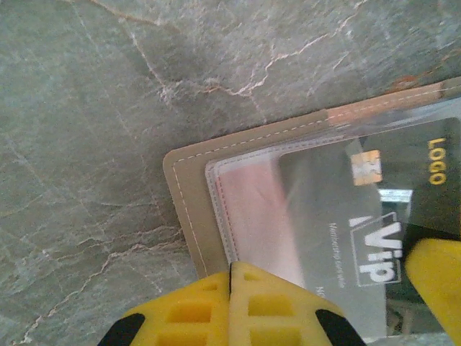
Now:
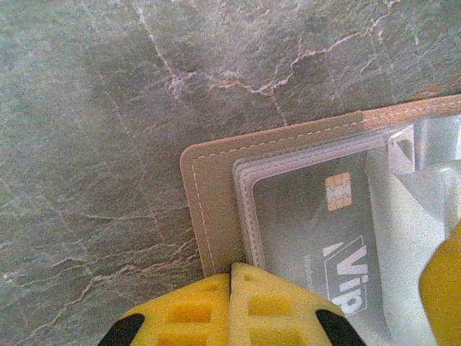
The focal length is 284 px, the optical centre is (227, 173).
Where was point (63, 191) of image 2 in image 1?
[82, 184]
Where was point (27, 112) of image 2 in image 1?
[51, 123]
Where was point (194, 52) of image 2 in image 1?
[179, 65]
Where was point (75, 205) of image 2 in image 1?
[93, 195]
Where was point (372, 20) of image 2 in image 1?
[340, 21]
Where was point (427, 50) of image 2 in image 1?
[399, 43]
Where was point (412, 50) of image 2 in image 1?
[383, 44]
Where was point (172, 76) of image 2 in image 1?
[162, 86]
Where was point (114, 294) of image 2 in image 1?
[128, 268]
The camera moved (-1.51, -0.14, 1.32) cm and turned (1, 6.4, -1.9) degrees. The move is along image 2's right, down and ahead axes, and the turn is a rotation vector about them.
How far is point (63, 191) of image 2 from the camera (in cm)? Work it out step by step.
In image 1: (82, 184)
Lens distortion: small
Corrected for the turn = (82, 184) rotated by (-1, -6.4, 1.9) degrees = (39, 184)
Parallax in x = 39 - 63 = -24 px
Pixels from centre = 39 - 227 = -188 px
Depth = (focal length * move right - pixels from centre * move ahead) / parallax = (284 * (-1.51) - (-188) * 1.32) / (-24) = (-428.84 - (-248.16)) / (-24) = -180.68 / (-24) = 7.5 cm
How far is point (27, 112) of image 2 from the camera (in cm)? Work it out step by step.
In image 1: (51, 123)
Lens distortion: small
Corrected for the turn = (51, 123) rotated by (-1, -6.4, 1.9) degrees = (6, 117)
Parallax in x = 6 - 27 = -21 px
Pixels from centre = 6 - 227 = -221 px
Depth = (focal length * move right - pixels from centre * move ahead) / parallax = (284 * (-1.51) - (-221) * 1.32) / (-21) = (-428.84 - (-291.72)) / (-21) = -137.12 / (-21) = 6.5 cm
